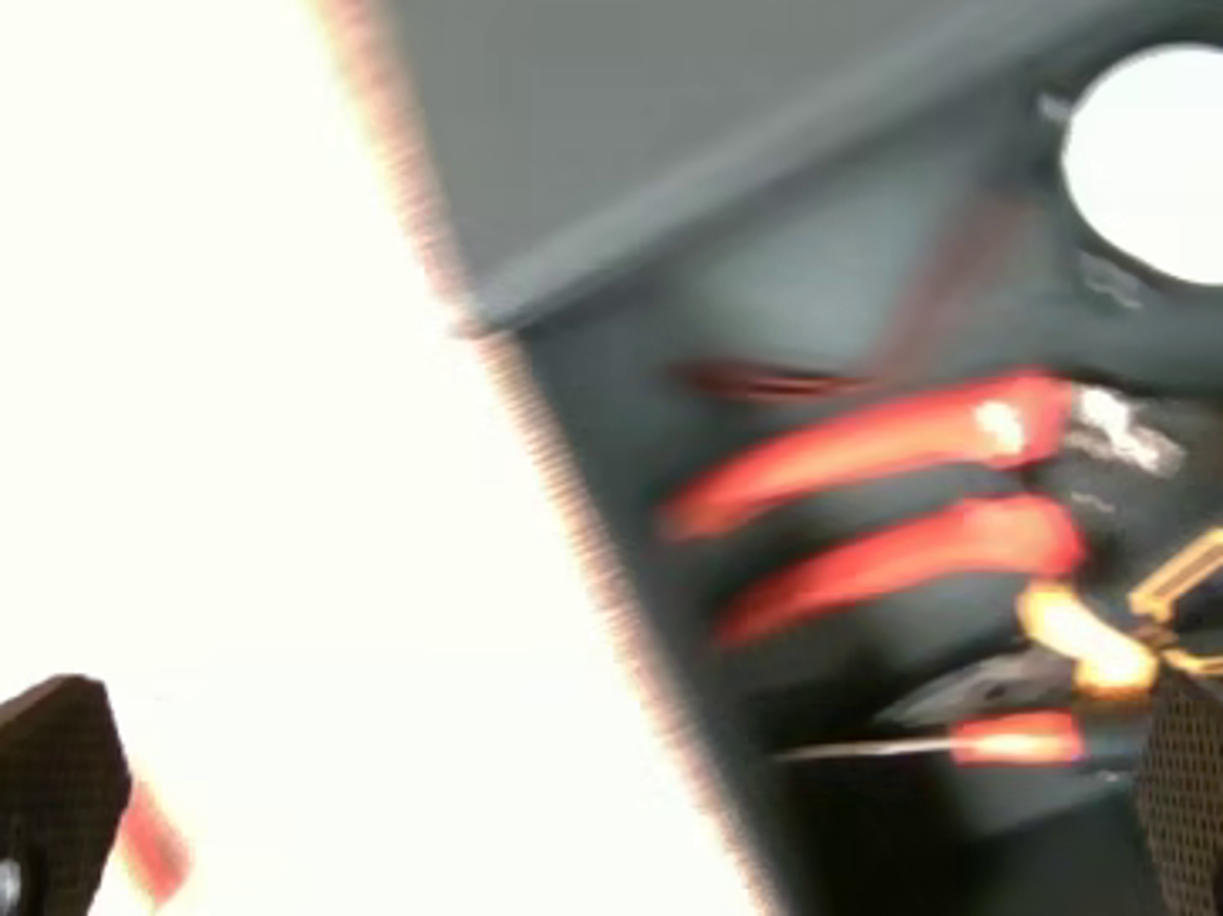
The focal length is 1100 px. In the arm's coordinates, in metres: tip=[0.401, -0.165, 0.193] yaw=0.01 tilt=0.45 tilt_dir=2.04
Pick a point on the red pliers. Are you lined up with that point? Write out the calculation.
Red pliers: pixel (1002, 422)
Going straight down, the gripper lands at: (790, 432)
Gap right in the image ≈ 0.051 m
Gap up in the image ≈ 0.005 m
Image right, in the arm's axes = (cos(yaw), sin(yaw)) = (cos(0.01), sin(0.01)) = (1.000, 0.010)
Image up, in the arm's axes = (-sin(yaw), cos(yaw)) = (-0.010, 1.000)
Move = gap right * image right + gap up * image up = 0.051 * (1.000, 0.010) + 0.005 * (-0.010, 1.000) = (0.051, 0.006) m
Goal = tip + move = (0.401, -0.165) + (0.051, 0.006) = (0.452, -0.159) m
Length of the move = sqrt(0.051^2 + 0.006^2) = 0.051 m
Lined up (within 0.02 m)? 0.051 >= 0.02, so no
